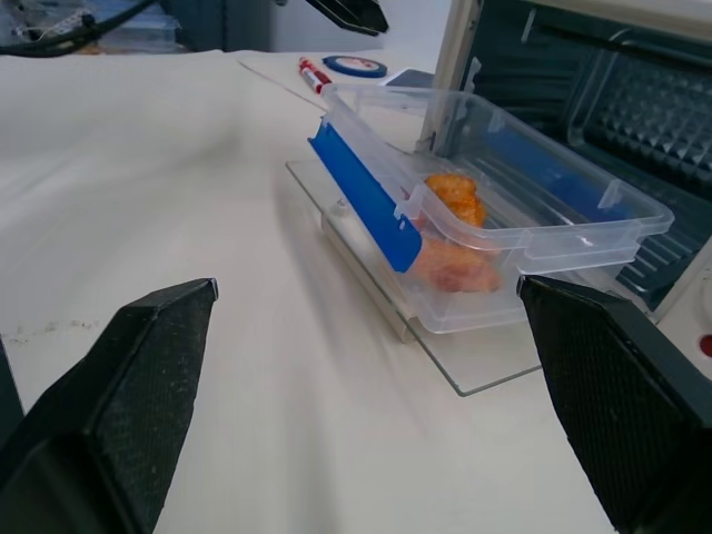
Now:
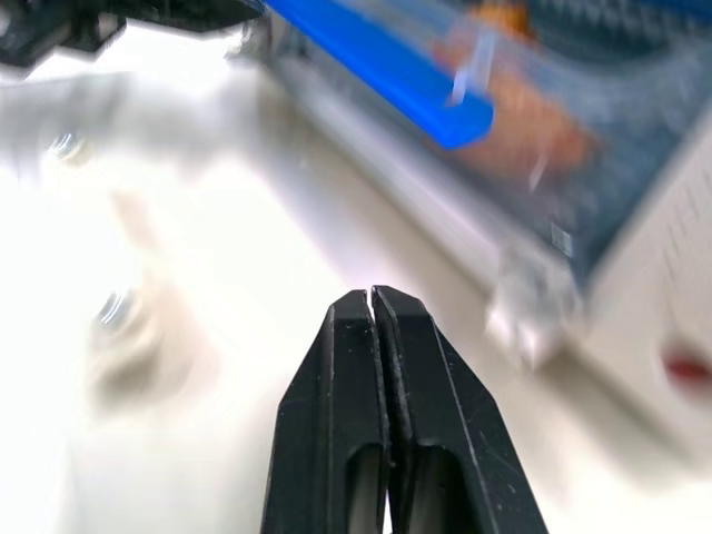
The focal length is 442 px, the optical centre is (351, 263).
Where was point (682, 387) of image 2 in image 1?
out of view
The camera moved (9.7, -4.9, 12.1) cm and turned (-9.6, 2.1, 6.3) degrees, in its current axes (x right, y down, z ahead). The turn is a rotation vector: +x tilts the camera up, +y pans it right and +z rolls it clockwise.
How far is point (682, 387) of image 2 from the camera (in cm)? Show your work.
Same point in image 1: out of view, so can't triangulate
Depth ≈ 11.4 cm
